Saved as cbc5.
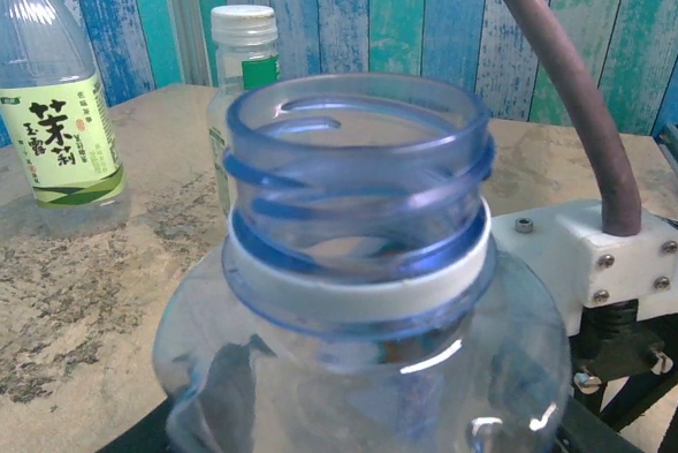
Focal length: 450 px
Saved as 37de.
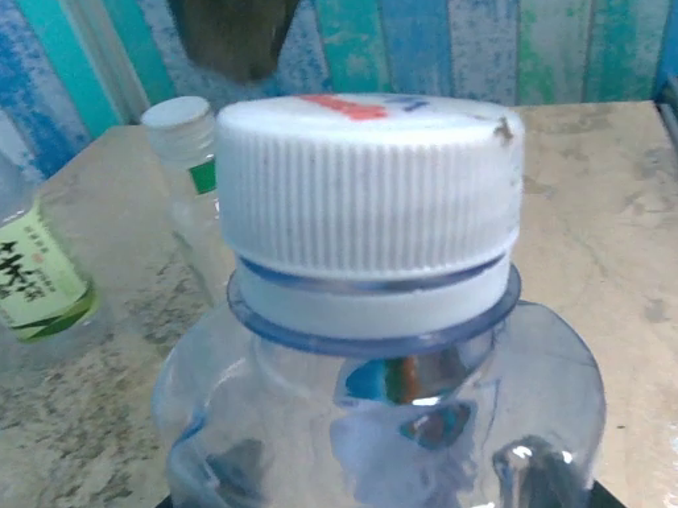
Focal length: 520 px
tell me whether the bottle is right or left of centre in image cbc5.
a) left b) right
a) left
